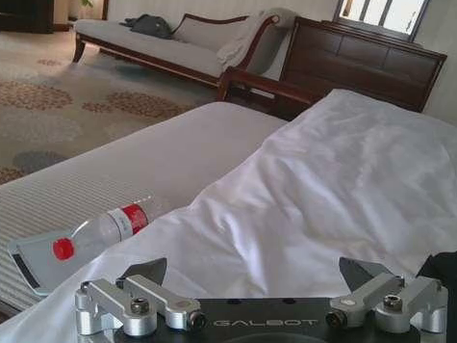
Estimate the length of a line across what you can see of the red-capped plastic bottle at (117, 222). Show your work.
True span ≈ 20.2 cm
Endpoints: (57, 258), (159, 199)
Span in pixels = √((159 − 57)² + (258 − 199)²) = 118 px
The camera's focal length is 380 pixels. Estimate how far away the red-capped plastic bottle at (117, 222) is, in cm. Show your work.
Depth = focal length × true span / span in pixels = 380 × 20.2 / 118 = 65.1 cm
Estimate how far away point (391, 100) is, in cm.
293.3
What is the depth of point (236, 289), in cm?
36.4
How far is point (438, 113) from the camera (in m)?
3.236
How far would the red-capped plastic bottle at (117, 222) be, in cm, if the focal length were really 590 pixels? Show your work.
Depth = focal length × true span / span in pixels = 590 × 20.2 / 118 = 101.0 cm
